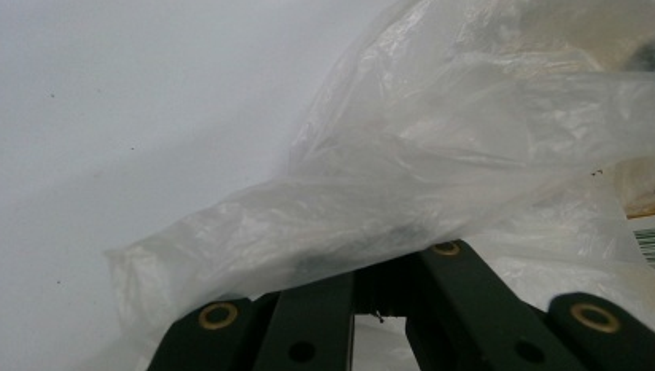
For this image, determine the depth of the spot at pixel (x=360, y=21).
Close to 13.7 cm.

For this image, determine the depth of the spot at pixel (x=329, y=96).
Close to 10.2 cm.

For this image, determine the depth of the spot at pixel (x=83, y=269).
Close to 8.8 cm.

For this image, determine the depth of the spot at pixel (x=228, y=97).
Close to 11.2 cm.

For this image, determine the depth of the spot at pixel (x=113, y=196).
Close to 9.4 cm.

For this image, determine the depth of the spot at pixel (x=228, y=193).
Close to 9.7 cm.

